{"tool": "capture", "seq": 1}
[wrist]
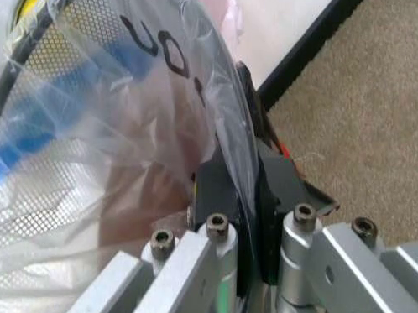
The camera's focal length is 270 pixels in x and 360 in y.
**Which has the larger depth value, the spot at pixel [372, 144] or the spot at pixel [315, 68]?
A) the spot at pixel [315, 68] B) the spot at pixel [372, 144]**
A) the spot at pixel [315, 68]

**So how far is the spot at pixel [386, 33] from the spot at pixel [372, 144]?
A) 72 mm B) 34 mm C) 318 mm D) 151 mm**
D) 151 mm

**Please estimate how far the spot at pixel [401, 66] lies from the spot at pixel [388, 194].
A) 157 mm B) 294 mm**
A) 157 mm

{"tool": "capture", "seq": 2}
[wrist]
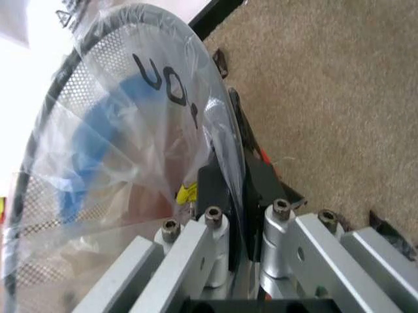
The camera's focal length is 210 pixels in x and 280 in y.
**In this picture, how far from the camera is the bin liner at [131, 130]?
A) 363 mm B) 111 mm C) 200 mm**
C) 200 mm

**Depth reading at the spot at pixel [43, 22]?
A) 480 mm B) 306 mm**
B) 306 mm

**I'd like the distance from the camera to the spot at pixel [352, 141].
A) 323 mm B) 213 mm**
A) 323 mm

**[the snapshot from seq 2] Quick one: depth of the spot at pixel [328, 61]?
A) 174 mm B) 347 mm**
B) 347 mm

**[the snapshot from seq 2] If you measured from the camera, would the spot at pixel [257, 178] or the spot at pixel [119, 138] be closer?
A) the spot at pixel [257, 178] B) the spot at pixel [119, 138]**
A) the spot at pixel [257, 178]

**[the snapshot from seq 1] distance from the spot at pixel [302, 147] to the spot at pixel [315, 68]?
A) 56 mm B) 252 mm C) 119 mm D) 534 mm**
C) 119 mm

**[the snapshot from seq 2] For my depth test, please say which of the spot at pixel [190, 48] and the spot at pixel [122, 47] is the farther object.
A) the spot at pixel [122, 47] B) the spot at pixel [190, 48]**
A) the spot at pixel [122, 47]

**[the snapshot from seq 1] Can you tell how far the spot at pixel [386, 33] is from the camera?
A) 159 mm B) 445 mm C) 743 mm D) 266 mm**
B) 445 mm

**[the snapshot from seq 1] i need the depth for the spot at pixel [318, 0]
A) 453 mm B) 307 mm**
A) 453 mm

